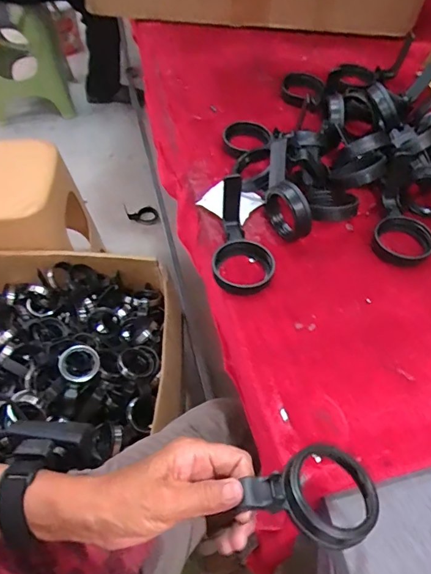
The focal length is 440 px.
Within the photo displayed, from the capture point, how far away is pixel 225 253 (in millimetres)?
523

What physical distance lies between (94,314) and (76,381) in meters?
0.23

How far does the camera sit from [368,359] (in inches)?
17.87

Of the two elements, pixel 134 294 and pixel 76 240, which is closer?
pixel 134 294

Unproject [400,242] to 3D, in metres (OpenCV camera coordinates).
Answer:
(0.223, -0.053, 0.530)

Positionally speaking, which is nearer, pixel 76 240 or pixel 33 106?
pixel 76 240

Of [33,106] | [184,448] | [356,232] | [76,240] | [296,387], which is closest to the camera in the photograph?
[184,448]

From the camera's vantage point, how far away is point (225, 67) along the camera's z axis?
789mm

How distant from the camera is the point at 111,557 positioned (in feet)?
1.40

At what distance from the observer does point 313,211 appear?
53.7 cm

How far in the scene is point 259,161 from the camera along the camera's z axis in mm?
614

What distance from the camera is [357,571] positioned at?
355 mm

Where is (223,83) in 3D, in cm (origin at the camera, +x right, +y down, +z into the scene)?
(1.4, -34.7, 76.0)

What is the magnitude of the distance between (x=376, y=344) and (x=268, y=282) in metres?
0.14

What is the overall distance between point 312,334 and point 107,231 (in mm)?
1214

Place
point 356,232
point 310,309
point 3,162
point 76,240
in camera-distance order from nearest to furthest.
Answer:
point 310,309
point 356,232
point 3,162
point 76,240

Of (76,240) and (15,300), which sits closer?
(15,300)

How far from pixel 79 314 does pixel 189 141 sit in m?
0.53

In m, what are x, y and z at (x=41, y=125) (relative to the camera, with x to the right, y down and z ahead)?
(-0.716, -0.666, 1.829)

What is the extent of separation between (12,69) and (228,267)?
165.7 centimetres

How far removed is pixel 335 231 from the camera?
1.781 feet

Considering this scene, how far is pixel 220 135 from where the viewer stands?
2.135 feet

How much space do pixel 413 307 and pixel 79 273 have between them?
2.494 feet
